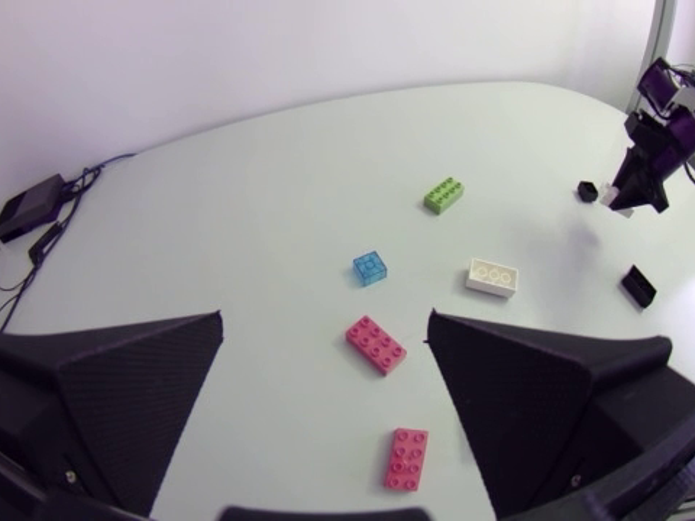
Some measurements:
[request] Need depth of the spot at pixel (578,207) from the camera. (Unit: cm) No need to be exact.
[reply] around 46 cm
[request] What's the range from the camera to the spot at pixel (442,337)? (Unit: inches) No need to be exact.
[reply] around 4 in
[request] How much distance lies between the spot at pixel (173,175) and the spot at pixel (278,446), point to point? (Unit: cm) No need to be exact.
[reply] around 52 cm
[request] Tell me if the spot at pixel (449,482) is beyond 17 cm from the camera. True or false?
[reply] true
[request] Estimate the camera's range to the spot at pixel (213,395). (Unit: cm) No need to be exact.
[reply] around 33 cm
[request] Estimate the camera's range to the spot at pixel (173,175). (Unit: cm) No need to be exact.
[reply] around 56 cm
